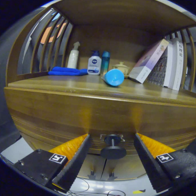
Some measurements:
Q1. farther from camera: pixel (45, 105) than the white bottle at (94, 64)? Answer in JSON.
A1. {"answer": false}

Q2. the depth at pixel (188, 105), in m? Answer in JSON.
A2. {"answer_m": 0.102}

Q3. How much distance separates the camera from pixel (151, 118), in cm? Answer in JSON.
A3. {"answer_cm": 11.8}

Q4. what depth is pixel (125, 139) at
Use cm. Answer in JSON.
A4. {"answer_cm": 13.8}

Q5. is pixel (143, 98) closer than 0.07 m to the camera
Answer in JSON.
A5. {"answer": false}

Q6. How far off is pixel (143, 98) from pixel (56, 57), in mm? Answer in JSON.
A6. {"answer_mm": 414}

